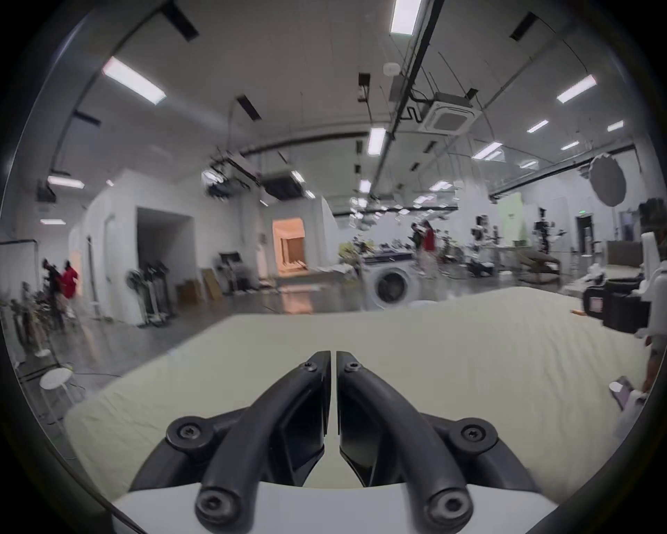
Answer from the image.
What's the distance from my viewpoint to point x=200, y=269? About 184.6 in
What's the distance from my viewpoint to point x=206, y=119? About 156.3 in
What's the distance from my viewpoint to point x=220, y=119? About 164.3 in
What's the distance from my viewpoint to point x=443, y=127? About 115.8 in
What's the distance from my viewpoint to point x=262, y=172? About 250.5 in
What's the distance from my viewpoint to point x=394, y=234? About 308.5 in
